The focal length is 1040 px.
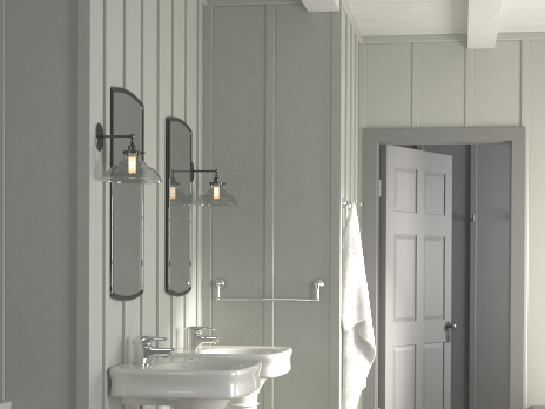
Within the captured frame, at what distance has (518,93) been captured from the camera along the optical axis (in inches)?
255

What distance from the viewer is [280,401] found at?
5586 mm

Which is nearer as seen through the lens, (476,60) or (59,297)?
(59,297)

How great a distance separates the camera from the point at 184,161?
530cm

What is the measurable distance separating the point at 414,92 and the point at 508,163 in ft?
4.92

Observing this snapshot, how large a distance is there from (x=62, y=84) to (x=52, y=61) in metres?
0.10

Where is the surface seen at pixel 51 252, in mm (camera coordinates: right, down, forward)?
(-846, 185, 4010)

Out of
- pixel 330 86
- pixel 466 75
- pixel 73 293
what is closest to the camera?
pixel 73 293

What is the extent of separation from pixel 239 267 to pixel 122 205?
1.45 metres

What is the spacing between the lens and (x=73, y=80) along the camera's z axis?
4036 millimetres

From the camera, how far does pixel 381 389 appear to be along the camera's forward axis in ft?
21.5

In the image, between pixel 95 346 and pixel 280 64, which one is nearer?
pixel 95 346

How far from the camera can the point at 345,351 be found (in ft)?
18.6

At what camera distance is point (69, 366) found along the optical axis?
3.97m

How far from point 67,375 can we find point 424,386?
349 cm

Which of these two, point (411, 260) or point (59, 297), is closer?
point (59, 297)

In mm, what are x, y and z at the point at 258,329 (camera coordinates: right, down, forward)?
(-73, 683, 5634)

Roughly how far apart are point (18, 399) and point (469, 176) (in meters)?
4.62

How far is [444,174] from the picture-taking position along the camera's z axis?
23.6 feet

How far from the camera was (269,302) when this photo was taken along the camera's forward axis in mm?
5620

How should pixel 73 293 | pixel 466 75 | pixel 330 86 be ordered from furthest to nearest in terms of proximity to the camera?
pixel 466 75 → pixel 330 86 → pixel 73 293

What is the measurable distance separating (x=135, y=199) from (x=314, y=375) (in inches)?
64.3

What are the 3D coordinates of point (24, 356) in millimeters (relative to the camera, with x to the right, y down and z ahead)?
(-955, 587, 4002)
